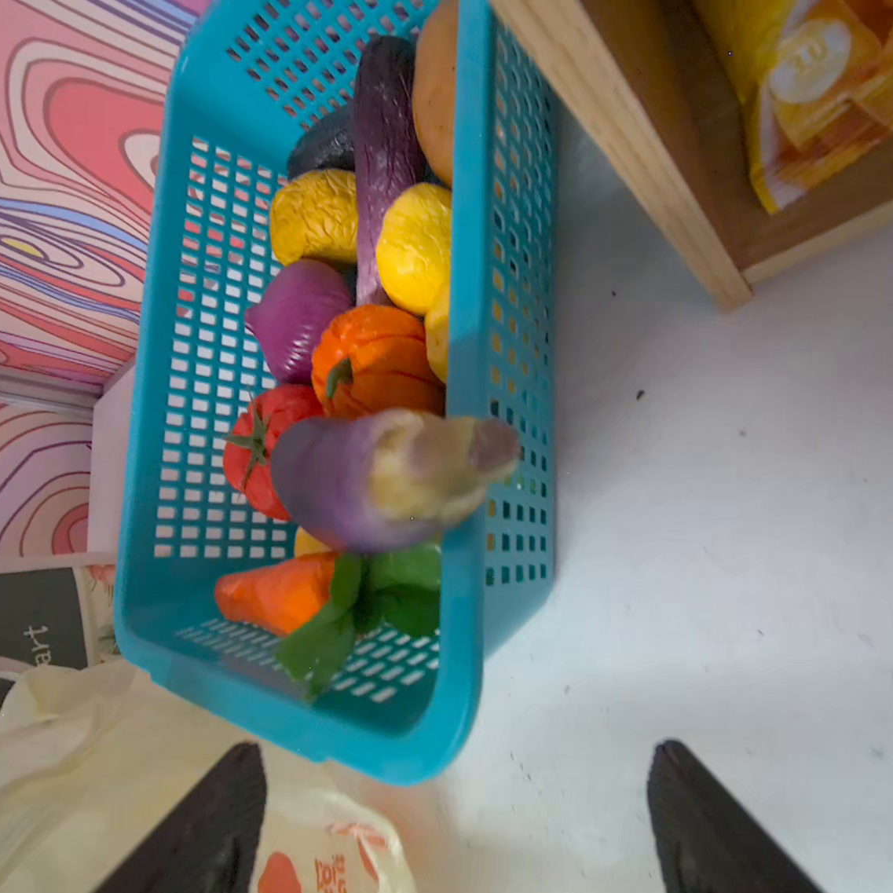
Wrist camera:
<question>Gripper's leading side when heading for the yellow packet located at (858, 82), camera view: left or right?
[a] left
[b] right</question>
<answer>b</answer>
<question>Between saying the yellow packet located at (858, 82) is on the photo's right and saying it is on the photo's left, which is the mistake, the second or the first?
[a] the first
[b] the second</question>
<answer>b</answer>
